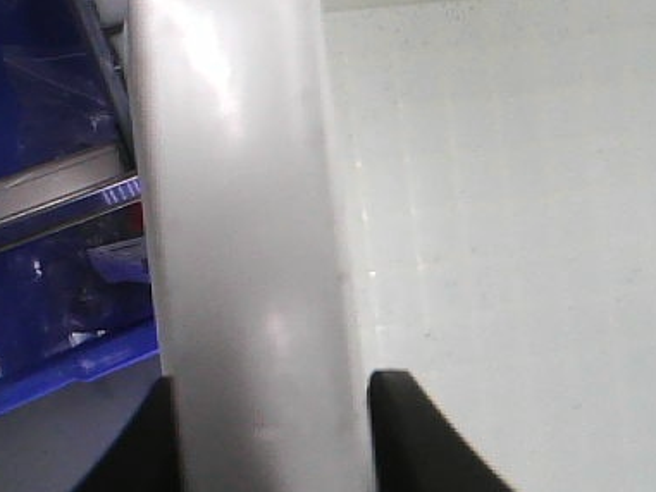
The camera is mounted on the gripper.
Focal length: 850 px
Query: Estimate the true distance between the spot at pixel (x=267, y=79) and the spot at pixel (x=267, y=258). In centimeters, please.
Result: 1.8 cm.
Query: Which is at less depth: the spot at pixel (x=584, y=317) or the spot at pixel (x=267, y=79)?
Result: The spot at pixel (x=267, y=79).
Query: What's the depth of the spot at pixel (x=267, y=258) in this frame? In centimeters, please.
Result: 8.3 cm.
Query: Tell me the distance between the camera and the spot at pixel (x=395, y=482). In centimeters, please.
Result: 9.8 cm.
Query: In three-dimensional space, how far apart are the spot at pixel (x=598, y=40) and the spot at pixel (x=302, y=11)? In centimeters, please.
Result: 24.5 cm.
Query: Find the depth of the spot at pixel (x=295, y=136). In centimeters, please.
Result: 8.4 cm.
